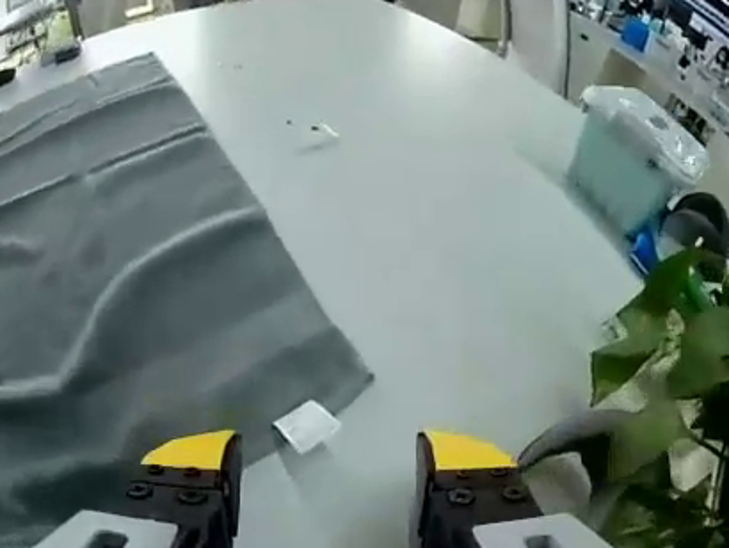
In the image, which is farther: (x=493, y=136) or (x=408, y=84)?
(x=408, y=84)

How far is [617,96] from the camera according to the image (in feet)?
1.246

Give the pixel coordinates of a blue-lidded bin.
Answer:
[635, 146]

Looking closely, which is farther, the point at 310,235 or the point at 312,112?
the point at 312,112

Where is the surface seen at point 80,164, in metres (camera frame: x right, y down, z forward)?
(-0.323, -0.127, 0.331)

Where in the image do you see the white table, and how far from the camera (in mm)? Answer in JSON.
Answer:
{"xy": [440, 209], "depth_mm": 374}

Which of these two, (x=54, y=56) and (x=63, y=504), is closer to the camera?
(x=63, y=504)

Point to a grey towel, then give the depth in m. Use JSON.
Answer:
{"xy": [120, 280], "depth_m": 0.261}

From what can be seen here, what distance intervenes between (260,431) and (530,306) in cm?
24.8

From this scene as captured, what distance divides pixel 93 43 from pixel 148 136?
55.8 centimetres

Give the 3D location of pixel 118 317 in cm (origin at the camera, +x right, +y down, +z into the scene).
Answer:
(-18.7, 3.5, 24.4)

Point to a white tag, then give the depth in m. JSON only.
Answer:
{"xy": [306, 426], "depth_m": 0.225}

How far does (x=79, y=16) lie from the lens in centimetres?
69.9

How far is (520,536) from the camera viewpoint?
55 millimetres

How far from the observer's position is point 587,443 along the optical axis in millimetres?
207

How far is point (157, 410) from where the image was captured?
0.700ft

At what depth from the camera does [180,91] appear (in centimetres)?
44.7

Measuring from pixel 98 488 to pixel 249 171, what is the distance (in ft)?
1.048

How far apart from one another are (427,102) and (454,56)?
27.4cm

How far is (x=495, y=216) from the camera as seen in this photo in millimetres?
382

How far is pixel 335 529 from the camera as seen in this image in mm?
192
